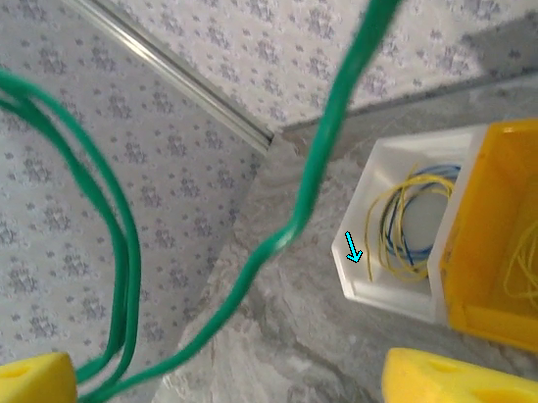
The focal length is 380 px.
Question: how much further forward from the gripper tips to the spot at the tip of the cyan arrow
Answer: It's 30.1 cm.

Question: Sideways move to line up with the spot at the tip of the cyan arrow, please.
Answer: Around 14.7 cm right.

